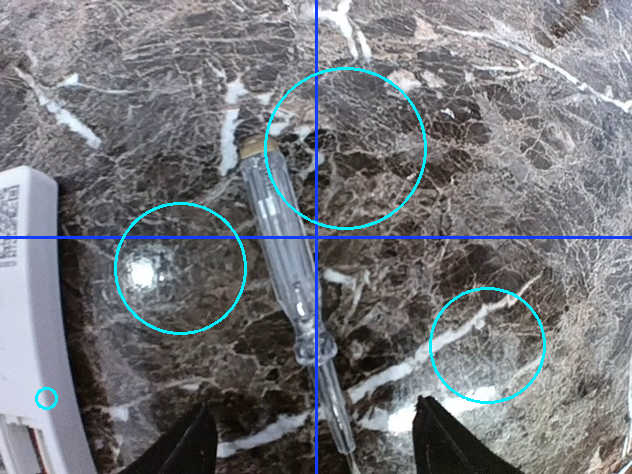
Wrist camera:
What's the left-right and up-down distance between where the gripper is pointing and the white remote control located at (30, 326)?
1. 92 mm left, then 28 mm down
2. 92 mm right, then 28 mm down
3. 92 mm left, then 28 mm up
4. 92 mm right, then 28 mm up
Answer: 3.
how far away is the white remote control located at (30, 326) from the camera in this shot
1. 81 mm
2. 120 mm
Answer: 1.
